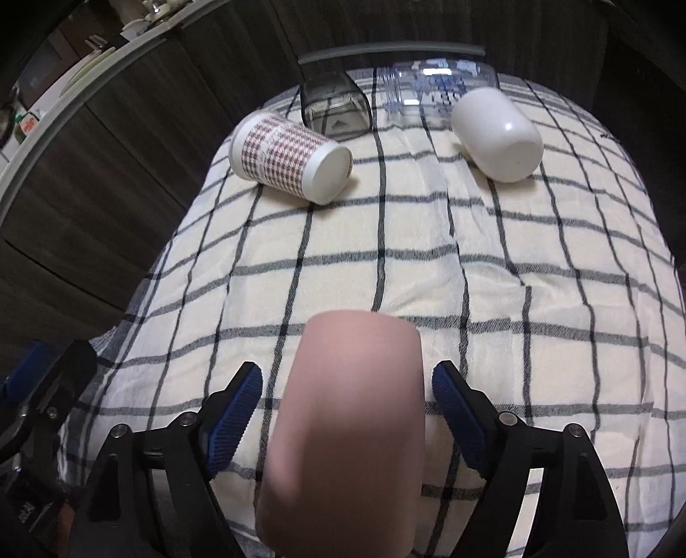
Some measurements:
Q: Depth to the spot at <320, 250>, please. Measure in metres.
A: Approximately 0.195 metres.
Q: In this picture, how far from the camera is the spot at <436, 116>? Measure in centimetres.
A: Approximately 21.9 centimetres.
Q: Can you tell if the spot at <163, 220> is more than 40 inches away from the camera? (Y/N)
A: N.
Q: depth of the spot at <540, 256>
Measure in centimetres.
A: Approximately 15.4 centimetres.
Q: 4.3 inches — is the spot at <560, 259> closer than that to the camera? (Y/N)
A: N.
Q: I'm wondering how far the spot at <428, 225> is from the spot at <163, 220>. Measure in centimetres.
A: Approximately 84.2 centimetres.
